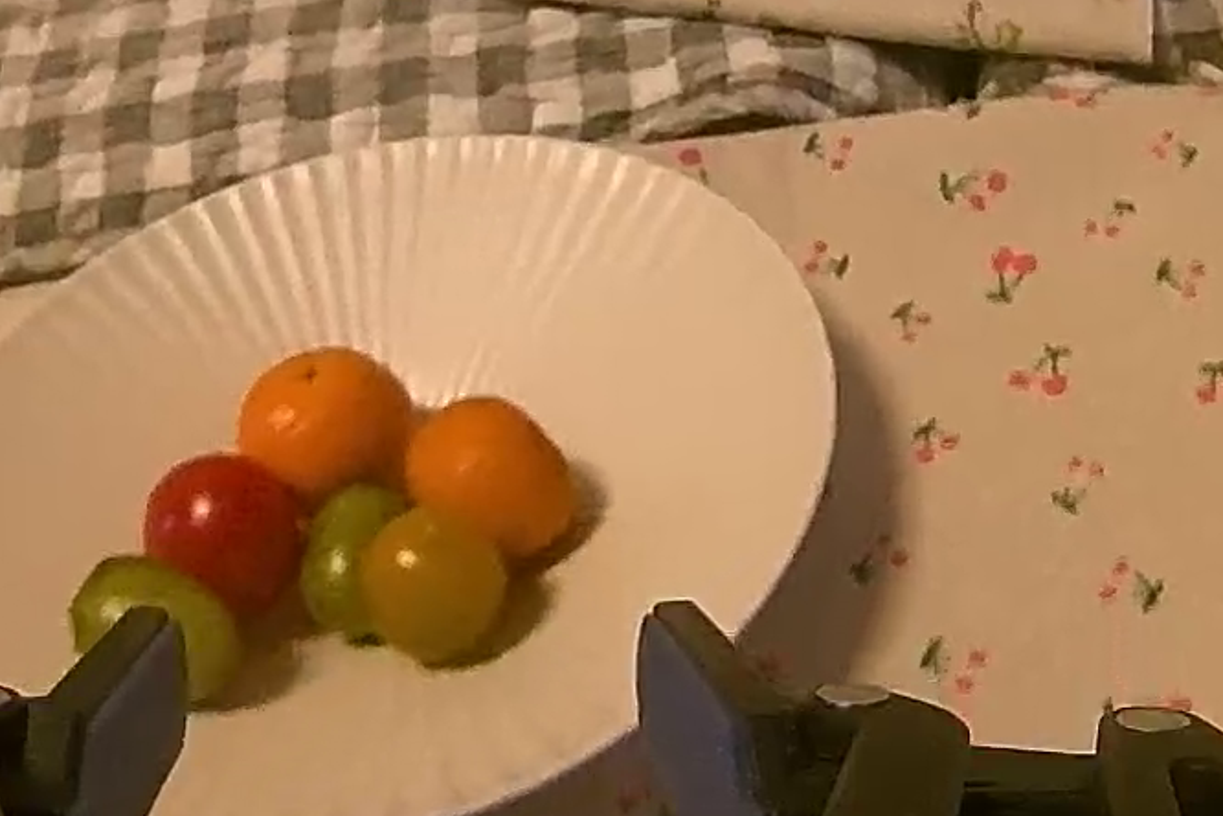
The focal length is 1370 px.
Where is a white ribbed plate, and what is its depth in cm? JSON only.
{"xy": [579, 283], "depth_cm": 33.9}
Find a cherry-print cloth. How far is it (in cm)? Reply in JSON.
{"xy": [1161, 425], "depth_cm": 26.8}
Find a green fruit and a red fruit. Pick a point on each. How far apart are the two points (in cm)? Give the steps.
Green fruit: at (355, 515), depth ≈ 29.1 cm
Red fruit: at (223, 524), depth ≈ 28.8 cm
Difference in the image plane ≈ 2.8 cm
Depth difference = 29.1 - 28.8 = 0.3 cm
Total distance = √(difference in the image plane² + depth difference²) = √(2.8² + 0.3²) = 2.8 cm
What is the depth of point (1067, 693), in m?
0.236
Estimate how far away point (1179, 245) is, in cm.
29.9
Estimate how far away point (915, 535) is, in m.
0.279
